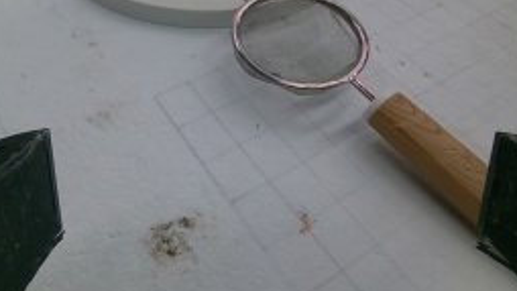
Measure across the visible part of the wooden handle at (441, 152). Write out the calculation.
Real size ~ 2.1 cm
Endpoints: (419, 174), (456, 138)
Size in pixels = sqrt((456 - 419)**2 + (174 - 138)**2) = 52 px
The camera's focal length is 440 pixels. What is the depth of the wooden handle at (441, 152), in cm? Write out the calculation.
Distance = focal length * real size / size in pixels = 440 * 2.1 / 52 = 17.8 cm
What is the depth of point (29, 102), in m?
0.220
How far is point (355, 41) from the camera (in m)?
0.230
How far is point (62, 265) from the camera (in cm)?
16.9
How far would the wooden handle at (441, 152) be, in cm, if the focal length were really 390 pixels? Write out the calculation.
Distance = focal length * real size / size in pixels = 390 * 2.1 / 52 = 15.8 cm
